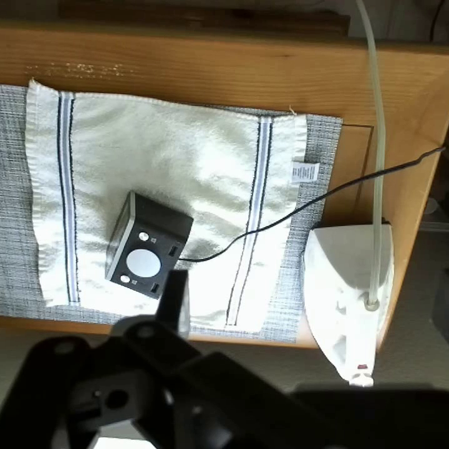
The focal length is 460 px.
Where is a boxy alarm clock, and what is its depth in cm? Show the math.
Location: (151, 244)
Opposite edges: (128, 288), (162, 204)
Apparent span = √((162 - 128)² + (288 - 204)²) = 91 px
Actual span ≈ 10.8 cm
Distance = focal length × actual span / apparent span = 460 × 10.8 / 91 = 54.6 cm
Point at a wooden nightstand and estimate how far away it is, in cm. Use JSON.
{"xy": [201, 62], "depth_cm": 48.1}
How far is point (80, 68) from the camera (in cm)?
48.9
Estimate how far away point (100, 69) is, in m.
0.489
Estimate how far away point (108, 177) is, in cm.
54.8
